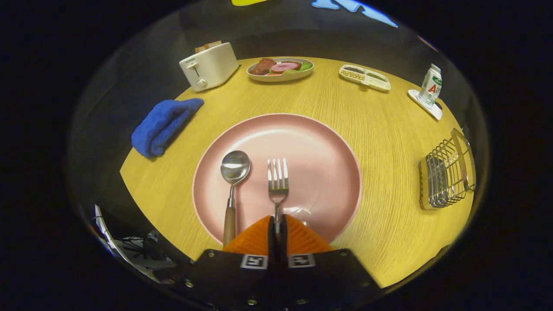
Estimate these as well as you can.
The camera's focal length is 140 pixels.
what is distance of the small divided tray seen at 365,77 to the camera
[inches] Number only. 11.6
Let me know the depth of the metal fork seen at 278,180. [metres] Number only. 0.164
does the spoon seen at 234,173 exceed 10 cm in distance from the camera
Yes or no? yes
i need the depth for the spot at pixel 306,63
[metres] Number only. 0.354
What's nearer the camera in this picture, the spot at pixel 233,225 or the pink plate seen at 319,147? spot at pixel 233,225
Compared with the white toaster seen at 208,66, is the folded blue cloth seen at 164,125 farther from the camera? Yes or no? no
